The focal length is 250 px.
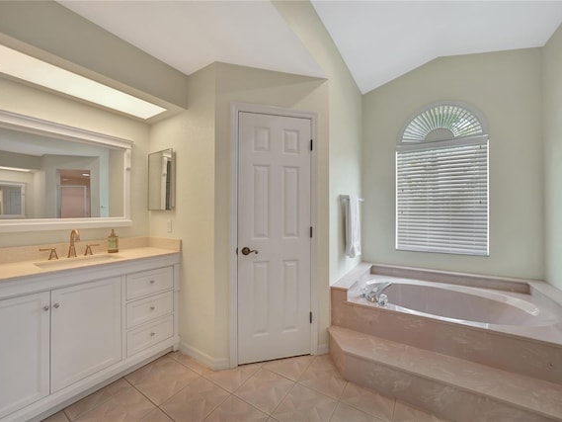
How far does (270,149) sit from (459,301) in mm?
2335

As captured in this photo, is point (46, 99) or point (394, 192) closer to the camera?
point (46, 99)

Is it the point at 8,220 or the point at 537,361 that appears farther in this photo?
the point at 8,220

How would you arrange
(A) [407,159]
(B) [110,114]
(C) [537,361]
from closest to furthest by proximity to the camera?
(C) [537,361] → (B) [110,114] → (A) [407,159]

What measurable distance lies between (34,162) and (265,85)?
72.7 inches

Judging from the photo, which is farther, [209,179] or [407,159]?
[407,159]

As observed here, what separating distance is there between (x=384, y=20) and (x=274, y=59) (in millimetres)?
1033

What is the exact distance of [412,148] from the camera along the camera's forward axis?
2877mm

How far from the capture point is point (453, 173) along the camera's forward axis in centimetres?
267

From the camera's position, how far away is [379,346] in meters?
1.86

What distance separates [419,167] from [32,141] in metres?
3.60

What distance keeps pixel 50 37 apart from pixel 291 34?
1416mm

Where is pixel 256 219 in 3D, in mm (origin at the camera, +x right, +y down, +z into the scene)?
(-194, 72, 2039)

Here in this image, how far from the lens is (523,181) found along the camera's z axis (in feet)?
7.83

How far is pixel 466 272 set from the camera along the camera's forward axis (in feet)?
8.67

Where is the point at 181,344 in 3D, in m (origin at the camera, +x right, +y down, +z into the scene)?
(-0.88, 1.18, 2.25)

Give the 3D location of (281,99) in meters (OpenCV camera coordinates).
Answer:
(0.02, -0.94, 2.09)

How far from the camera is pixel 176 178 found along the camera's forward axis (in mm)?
2290

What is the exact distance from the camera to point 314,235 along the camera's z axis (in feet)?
6.98

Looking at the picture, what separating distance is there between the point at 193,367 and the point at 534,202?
3525 mm

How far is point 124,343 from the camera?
1909mm

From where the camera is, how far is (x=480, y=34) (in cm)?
227

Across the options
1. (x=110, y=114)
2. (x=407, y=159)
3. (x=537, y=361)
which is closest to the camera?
(x=537, y=361)
